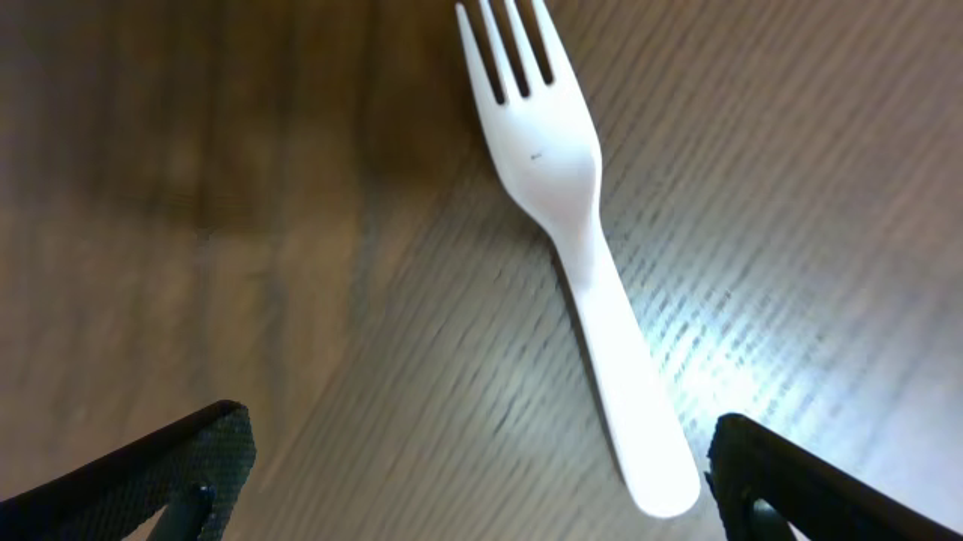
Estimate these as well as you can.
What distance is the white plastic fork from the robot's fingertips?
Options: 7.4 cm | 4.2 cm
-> 7.4 cm
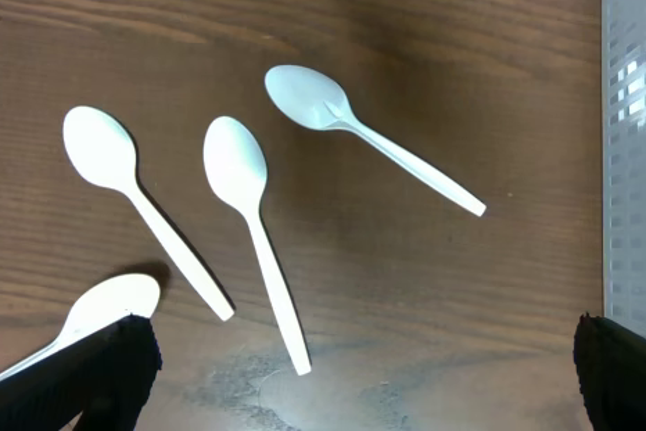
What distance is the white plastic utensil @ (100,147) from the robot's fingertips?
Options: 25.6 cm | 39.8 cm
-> 25.6 cm
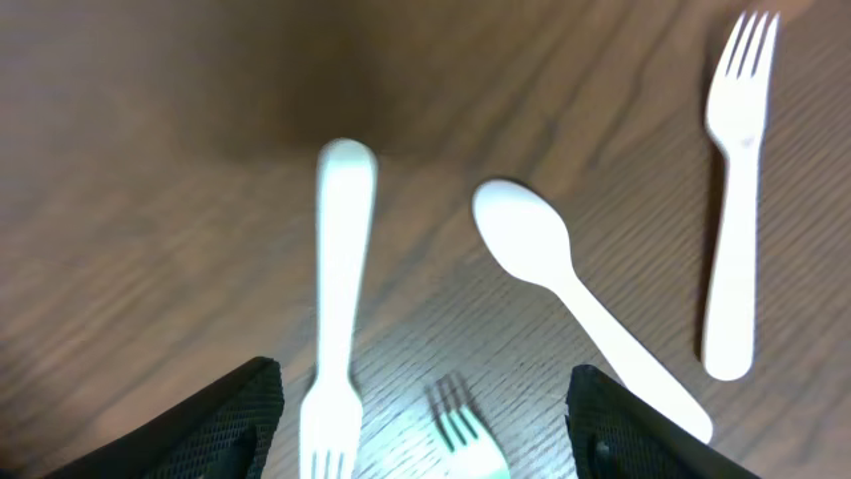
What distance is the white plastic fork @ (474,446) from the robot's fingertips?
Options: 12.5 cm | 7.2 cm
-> 12.5 cm
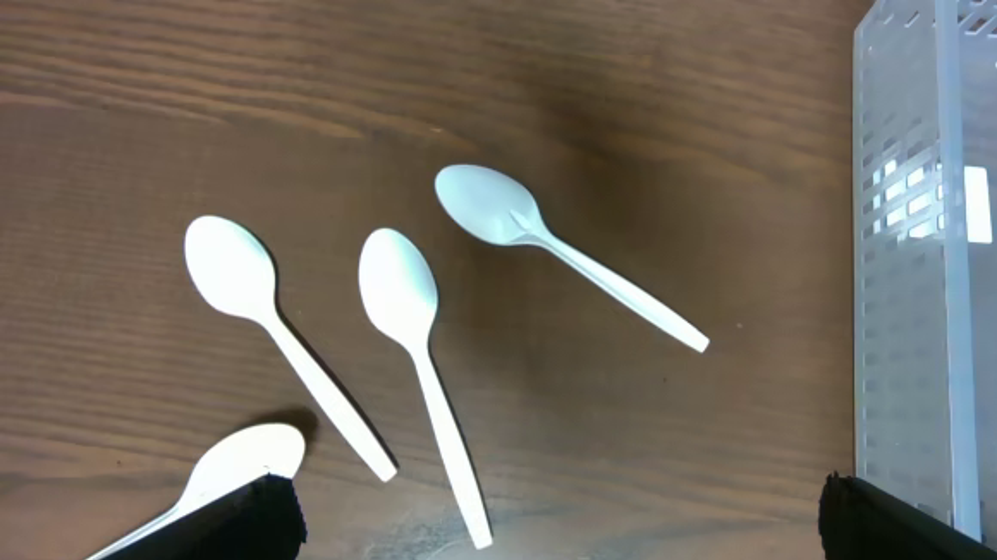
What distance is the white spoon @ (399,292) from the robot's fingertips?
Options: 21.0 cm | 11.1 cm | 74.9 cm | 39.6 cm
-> 21.0 cm
